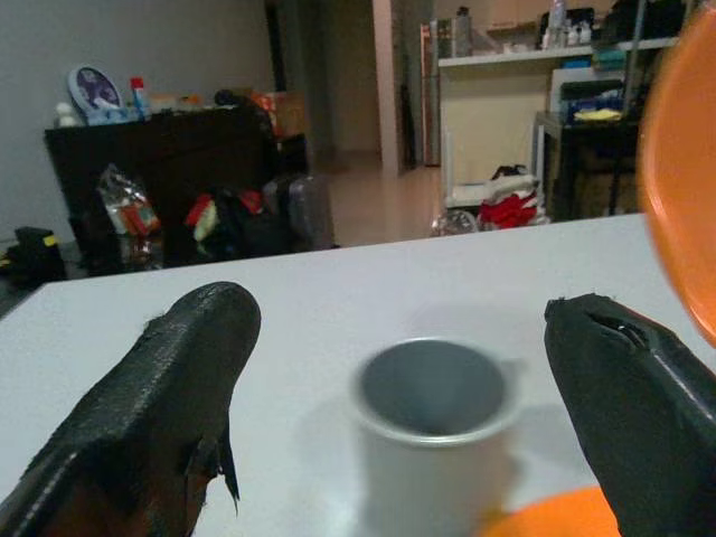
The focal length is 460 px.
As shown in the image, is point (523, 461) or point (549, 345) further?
point (523, 461)

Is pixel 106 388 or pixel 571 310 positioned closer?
pixel 106 388

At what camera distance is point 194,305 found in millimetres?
81

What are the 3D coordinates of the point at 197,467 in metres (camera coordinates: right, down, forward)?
(-0.025, 0.030, 0.070)

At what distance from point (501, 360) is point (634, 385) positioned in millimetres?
177

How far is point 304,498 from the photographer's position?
0.885ft

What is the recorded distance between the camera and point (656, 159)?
0.21 meters

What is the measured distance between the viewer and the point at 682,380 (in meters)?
0.07

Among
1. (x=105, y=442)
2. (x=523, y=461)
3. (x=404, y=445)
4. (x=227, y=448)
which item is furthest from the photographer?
(x=523, y=461)

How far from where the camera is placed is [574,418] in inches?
3.40

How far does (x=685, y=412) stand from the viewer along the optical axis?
0.206 feet

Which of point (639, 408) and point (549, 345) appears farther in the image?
point (549, 345)

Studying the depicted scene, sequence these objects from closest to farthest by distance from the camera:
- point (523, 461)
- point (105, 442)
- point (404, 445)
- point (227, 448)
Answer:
point (105, 442), point (227, 448), point (404, 445), point (523, 461)

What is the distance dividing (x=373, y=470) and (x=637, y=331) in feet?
0.64

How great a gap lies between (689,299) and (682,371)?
14.5cm

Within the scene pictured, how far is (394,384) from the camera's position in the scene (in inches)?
10.93

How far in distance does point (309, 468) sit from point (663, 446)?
0.26m

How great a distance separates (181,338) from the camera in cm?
7.3

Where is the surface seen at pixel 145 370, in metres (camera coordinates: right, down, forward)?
(-0.031, 0.014, 0.066)

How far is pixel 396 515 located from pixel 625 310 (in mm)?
208

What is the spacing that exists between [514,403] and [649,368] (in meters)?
0.15

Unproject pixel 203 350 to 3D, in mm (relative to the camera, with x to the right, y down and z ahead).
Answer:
(-26, 13, 75)

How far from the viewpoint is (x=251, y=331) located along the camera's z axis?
9.7 cm
